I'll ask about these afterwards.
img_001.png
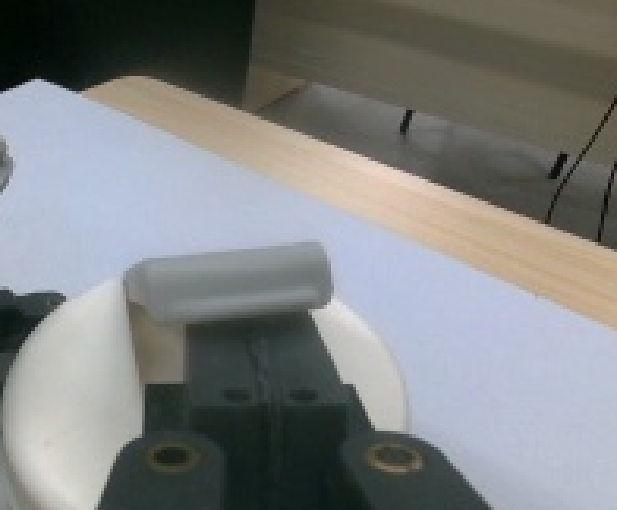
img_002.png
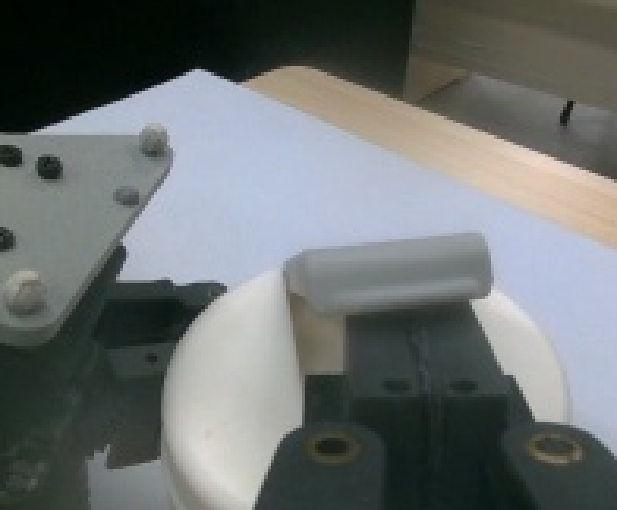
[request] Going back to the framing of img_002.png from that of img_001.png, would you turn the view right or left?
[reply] left
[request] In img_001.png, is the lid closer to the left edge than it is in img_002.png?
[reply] yes
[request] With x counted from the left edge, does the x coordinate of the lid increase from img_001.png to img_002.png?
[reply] yes
